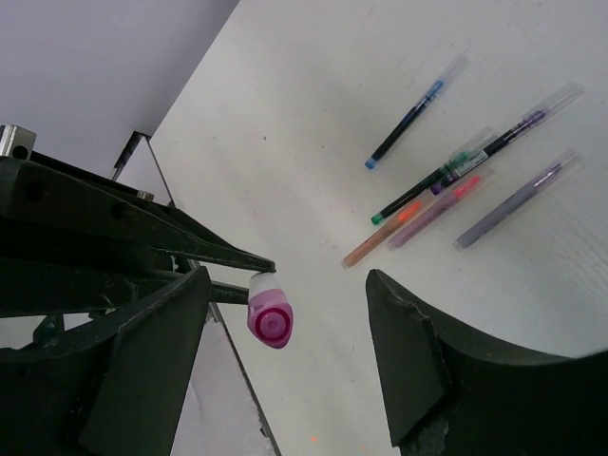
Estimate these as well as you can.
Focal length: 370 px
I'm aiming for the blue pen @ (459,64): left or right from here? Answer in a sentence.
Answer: The lateral correction needed for the blue pen @ (459,64) is to the right.
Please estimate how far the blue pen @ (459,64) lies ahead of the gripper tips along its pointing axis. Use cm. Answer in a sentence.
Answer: Looking down the gripper's axis, the fingertips are behind the blue pen @ (459,64) by 28cm.
